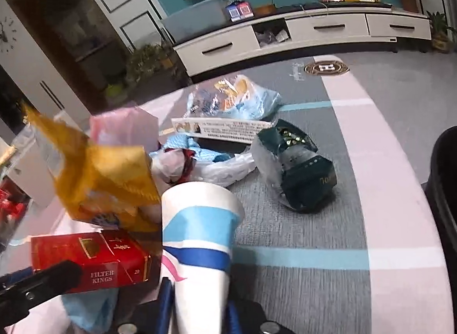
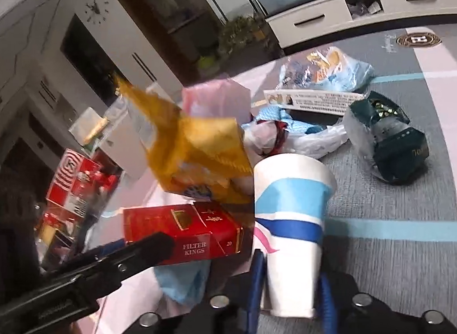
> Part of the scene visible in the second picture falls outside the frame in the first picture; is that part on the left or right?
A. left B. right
A. left
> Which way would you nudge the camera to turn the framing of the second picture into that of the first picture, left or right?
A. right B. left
A. right
